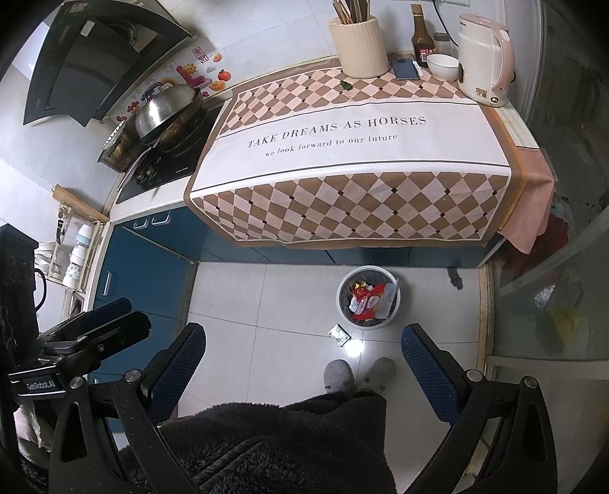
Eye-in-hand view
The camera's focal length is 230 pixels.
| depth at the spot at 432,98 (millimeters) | 458 |
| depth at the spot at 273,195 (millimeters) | 583 |
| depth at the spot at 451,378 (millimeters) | 69 |
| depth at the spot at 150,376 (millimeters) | 67 |
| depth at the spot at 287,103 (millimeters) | 653 |
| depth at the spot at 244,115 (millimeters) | 720 |
